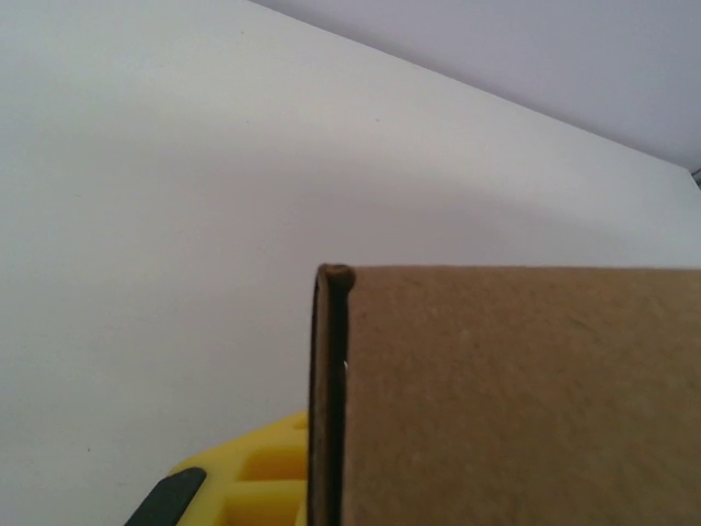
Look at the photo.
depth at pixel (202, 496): 6.4 cm
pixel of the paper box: (515, 395)
